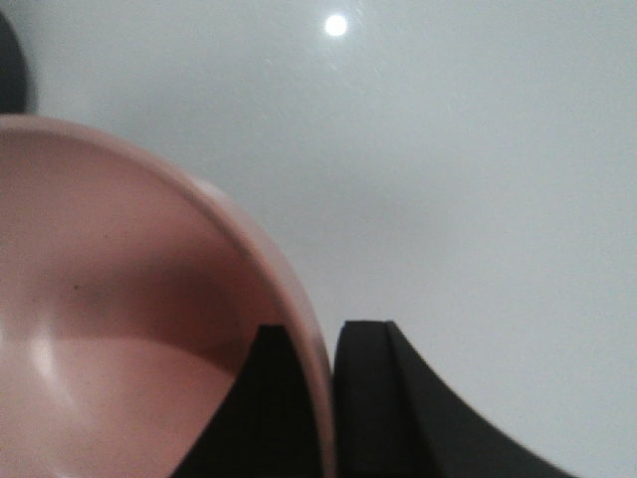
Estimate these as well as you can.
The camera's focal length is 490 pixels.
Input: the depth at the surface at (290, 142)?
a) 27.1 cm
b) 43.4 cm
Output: a) 27.1 cm
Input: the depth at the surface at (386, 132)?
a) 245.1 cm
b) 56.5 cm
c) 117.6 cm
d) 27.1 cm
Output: d) 27.1 cm
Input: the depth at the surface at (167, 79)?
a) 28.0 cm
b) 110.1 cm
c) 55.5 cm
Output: a) 28.0 cm
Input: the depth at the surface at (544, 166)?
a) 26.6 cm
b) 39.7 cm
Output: a) 26.6 cm
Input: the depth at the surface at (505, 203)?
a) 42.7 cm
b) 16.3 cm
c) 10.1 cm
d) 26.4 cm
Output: d) 26.4 cm
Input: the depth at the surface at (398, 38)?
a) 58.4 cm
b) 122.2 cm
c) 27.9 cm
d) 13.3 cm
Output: c) 27.9 cm
